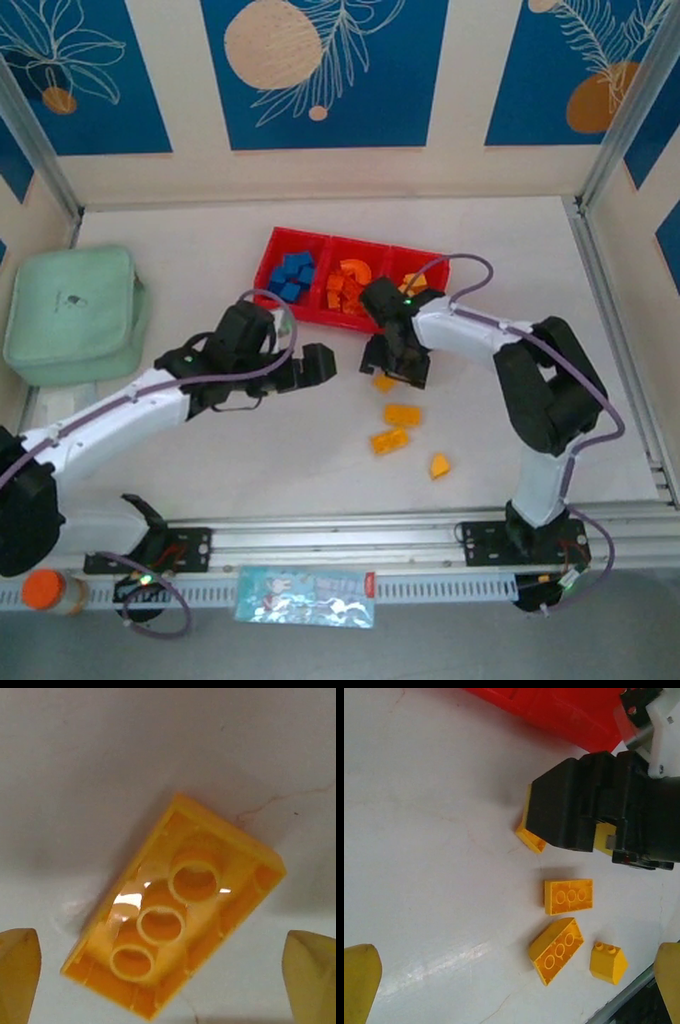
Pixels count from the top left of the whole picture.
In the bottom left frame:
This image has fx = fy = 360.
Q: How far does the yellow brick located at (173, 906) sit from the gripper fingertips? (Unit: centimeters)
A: 1.2 cm
